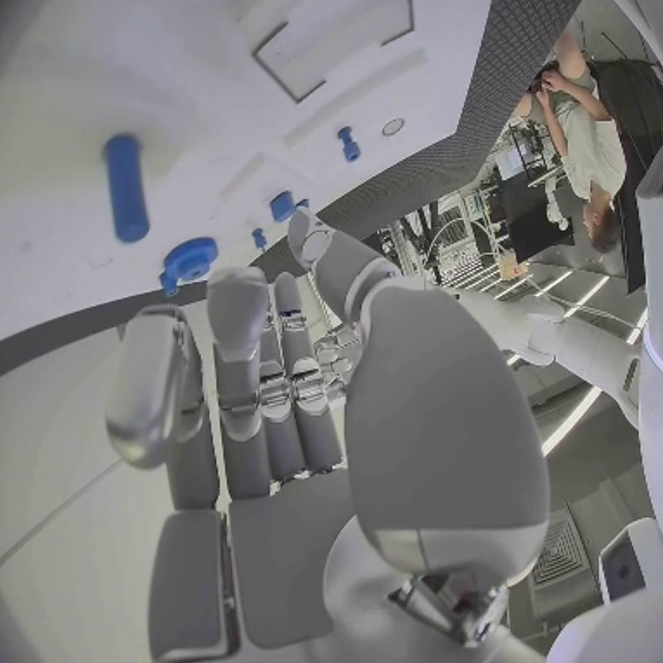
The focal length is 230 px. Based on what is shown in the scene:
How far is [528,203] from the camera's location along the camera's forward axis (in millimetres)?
1972

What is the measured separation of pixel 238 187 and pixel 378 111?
0.405 ft

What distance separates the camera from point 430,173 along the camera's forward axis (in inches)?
14.02

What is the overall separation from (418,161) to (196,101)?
30.4 centimetres

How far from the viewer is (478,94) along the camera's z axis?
16.4 cm

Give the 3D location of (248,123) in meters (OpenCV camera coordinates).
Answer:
(-0.053, -0.102, 0.118)

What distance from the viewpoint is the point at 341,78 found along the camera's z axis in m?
0.109

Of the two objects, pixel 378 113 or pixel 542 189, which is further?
pixel 542 189

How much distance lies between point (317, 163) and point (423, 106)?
0.347 ft

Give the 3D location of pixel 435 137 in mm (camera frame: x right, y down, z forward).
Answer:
(123, -191, 229)

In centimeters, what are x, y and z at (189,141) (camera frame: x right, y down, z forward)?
(-8.4, -8.8, 10.5)

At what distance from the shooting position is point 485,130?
0.244 m

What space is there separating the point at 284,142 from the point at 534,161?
2.997m

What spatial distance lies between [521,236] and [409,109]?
3.121 m

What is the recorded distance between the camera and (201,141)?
0.363ft

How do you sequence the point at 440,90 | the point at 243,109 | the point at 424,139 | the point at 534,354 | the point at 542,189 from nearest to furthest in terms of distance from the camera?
1. the point at 243,109
2. the point at 440,90
3. the point at 424,139
4. the point at 534,354
5. the point at 542,189

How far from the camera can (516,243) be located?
7.289 feet

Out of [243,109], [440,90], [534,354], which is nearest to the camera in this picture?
[243,109]

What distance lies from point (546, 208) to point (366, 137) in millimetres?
3287

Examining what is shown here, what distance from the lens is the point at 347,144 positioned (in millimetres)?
158

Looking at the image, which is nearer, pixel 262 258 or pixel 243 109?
pixel 243 109

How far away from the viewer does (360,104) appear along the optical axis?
0.135 meters
